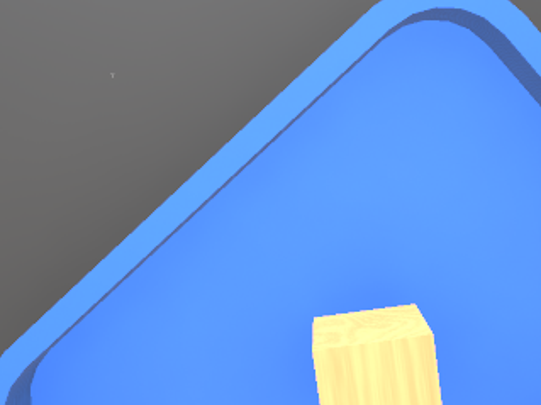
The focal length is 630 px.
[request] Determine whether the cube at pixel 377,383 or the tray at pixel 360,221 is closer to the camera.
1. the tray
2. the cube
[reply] 2. the cube
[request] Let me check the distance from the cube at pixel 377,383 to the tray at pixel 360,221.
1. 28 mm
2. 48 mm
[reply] 2. 48 mm
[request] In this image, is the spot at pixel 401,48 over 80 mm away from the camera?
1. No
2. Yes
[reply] 2. Yes
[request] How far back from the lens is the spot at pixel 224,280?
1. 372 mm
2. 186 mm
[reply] 2. 186 mm
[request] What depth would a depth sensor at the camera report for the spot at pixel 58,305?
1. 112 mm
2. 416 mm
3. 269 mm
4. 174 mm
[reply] 4. 174 mm
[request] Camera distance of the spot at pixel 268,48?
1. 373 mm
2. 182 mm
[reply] 2. 182 mm
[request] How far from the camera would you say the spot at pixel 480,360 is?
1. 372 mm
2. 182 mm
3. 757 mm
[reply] 2. 182 mm
